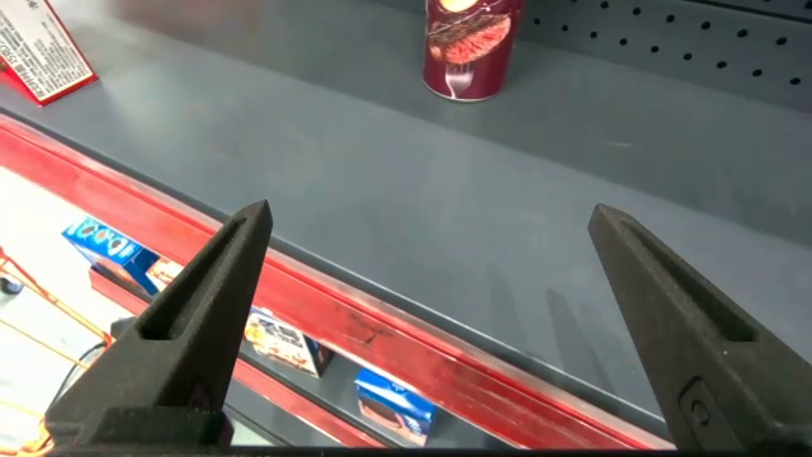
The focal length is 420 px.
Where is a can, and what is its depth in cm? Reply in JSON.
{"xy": [472, 26], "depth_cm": 26.4}
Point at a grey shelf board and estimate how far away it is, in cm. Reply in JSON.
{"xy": [260, 100], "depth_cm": 30.9}
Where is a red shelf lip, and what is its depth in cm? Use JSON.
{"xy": [520, 408], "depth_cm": 18.8}
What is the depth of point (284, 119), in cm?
29.6
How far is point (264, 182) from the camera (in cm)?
25.8
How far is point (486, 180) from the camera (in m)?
0.264
